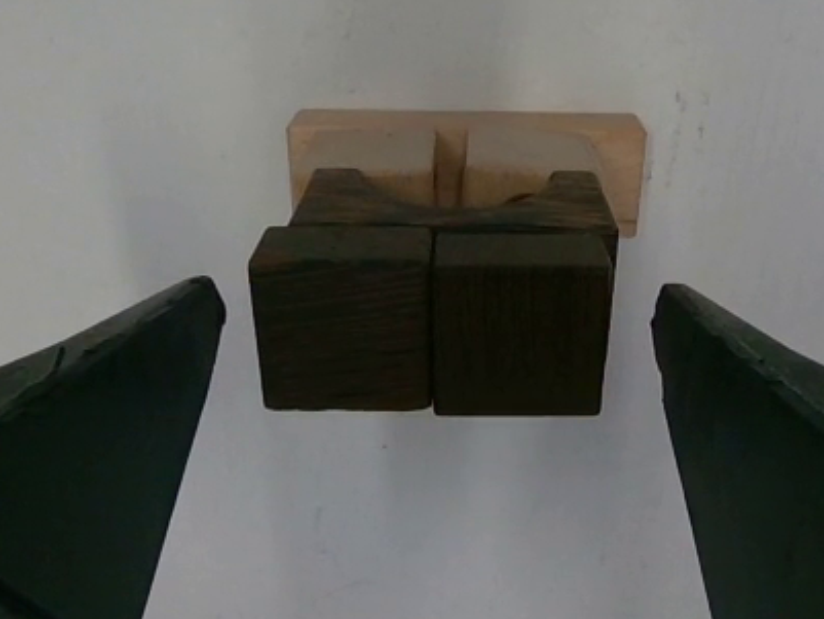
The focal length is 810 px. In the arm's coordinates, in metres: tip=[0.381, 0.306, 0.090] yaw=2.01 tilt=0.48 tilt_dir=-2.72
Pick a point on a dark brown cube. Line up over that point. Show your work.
Dark brown cube: pixel (338, 293)
Spot straight below the gripper: (433, 297)
Offset right in the picture ~ -0.015 m
Offset up in the picture ~ 0.009 m
Picture right, in the arm's axes = (cos(yaw), sin(yaw)) = (cos(2.01), sin(2.01)) = (-0.425, 0.905)
Picture up, in the arm's axes = (-sin(yaw), cos(yaw)) = (-0.905, -0.425)
Move = offset right * picture right + offset up * picture up = -0.015 * (-0.425, 0.905) + 0.009 * (-0.905, -0.425) = (-0.002, -0.017) m
Goal = tip + move = (0.381, 0.306) + (-0.002, -0.017) = (0.379, 0.289) m
Distance to move = sqrt((-0.002)**2 + (-0.017)**2) = 0.017 m
Lined up before the move (within 0.02 m)? 0.017 < 0.02, so yes
